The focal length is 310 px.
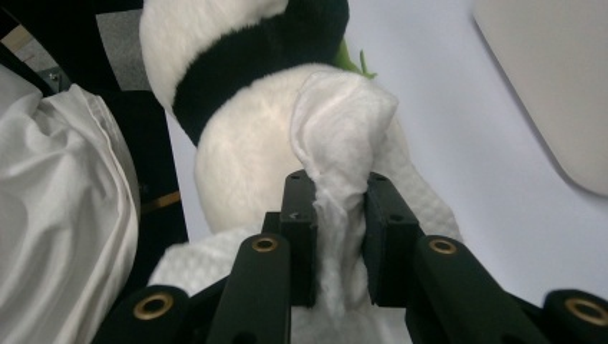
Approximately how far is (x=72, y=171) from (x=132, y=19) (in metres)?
1.578

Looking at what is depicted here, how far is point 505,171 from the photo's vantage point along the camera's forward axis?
243mm

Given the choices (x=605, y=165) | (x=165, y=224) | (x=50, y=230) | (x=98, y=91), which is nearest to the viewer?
(x=605, y=165)

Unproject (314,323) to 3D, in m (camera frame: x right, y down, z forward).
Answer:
(0.003, 0.037, 0.075)

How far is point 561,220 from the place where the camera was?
0.220 m

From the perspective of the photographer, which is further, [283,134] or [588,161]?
[588,161]

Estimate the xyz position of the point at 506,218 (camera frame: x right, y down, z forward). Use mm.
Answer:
(147, 34, 223)

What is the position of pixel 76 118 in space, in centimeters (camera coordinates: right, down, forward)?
(-25.0, -5.9, 33.9)

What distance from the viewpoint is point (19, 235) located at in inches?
9.91

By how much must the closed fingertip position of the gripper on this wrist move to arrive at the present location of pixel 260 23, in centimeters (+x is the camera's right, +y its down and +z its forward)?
(-3.0, -7.8, 3.7)

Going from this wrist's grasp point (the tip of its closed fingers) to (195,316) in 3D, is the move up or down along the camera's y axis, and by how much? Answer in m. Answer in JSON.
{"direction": "down", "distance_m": 0.020}

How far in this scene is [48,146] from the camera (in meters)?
0.288

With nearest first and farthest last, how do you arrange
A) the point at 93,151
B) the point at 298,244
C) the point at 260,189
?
the point at 298,244
the point at 260,189
the point at 93,151

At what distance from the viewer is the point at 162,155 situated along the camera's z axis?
1.250 ft

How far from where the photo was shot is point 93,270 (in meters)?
0.280

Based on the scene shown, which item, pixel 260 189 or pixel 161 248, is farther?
pixel 161 248

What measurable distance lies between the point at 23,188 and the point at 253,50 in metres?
0.251

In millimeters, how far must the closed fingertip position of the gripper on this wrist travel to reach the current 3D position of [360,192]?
24

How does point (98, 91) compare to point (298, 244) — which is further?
point (98, 91)

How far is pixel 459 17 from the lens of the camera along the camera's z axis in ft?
1.104

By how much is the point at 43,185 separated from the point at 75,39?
0.960 feet

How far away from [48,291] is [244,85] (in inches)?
10.05

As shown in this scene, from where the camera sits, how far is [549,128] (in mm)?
239

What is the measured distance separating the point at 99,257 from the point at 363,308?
0.291 metres

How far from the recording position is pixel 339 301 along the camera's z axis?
76 mm

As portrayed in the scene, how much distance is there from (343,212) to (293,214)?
0.016 metres

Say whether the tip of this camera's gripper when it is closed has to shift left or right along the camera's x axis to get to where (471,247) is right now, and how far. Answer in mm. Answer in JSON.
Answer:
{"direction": "right", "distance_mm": 107}
